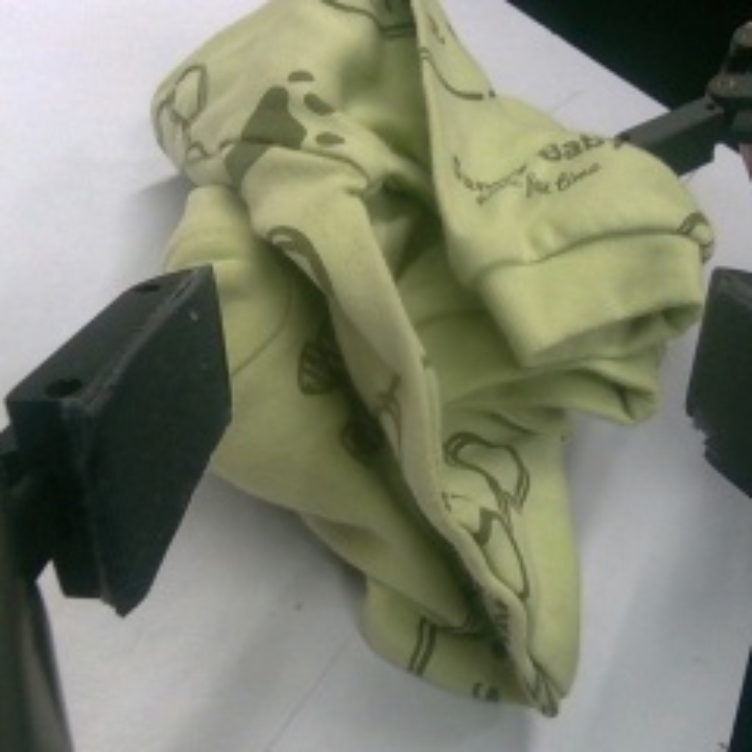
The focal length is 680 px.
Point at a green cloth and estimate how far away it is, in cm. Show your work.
Position in the image: (452, 245)
Opposite edges: (171, 251), (645, 415)
Size in pixels = √((645 − 171)² + (415 − 251)²) = 502 px
Real size ≈ 12.3 cm
Distance = focal length × real size / size in pixels = 680 × 12.3 / 502 = 16.7 cm
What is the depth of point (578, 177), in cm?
16.7
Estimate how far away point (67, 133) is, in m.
0.26
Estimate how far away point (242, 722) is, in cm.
16.1
